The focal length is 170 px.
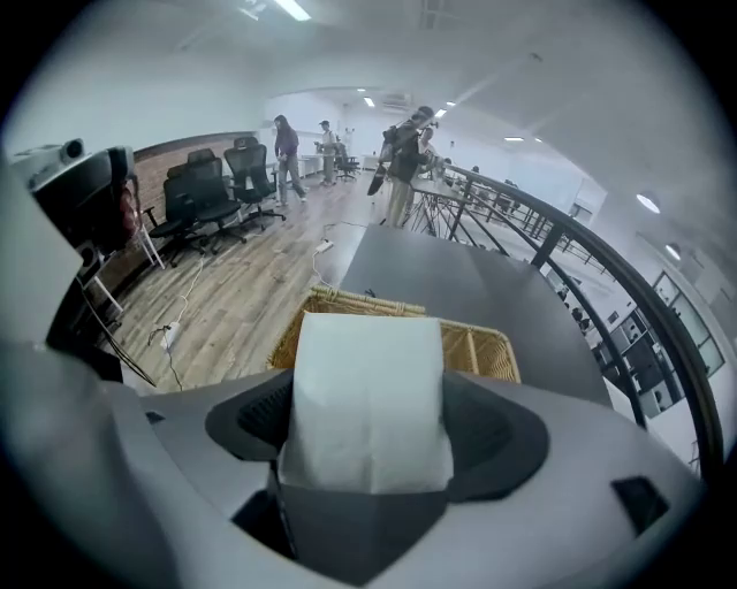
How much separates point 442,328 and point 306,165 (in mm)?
6398

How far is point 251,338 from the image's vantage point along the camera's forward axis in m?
1.07

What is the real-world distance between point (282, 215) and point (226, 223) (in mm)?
939

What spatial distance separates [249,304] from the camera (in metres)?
1.27

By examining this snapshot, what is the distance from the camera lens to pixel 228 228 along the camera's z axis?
6.679 ft

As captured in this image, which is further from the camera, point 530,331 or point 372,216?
point 372,216

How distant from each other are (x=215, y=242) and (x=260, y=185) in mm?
949

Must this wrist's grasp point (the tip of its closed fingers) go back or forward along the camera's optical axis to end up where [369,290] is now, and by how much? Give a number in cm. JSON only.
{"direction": "forward", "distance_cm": 30.2}

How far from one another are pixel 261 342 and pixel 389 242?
3.522ft

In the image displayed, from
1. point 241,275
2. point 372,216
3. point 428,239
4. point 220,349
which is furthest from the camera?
point 372,216

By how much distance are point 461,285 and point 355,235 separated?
2.03m

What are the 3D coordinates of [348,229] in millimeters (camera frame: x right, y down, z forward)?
(-312, -878, 2422)

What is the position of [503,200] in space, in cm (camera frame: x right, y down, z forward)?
(311.4, -209.7, 322.6)

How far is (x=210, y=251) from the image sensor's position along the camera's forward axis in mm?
1706

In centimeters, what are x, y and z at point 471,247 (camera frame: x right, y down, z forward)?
(42.1, -17.7, 65.7)

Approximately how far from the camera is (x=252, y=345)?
3.394 feet

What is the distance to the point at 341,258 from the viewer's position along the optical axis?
187.3cm

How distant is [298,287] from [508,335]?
1.49 meters

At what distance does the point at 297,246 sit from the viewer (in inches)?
76.89

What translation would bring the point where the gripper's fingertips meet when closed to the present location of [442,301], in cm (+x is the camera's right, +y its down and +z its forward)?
(18.6, -2.5, 30.5)

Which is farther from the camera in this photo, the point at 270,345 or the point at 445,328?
the point at 270,345

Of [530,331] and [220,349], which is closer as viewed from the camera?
[530,331]

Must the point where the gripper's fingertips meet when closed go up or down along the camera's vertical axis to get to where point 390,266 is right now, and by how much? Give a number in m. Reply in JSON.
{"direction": "up", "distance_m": 0.123}

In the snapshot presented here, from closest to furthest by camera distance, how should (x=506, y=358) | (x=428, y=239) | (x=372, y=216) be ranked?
(x=506, y=358), (x=428, y=239), (x=372, y=216)

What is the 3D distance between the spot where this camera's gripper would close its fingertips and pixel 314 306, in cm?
17.4

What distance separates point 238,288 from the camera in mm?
1373

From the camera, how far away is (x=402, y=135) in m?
1.38
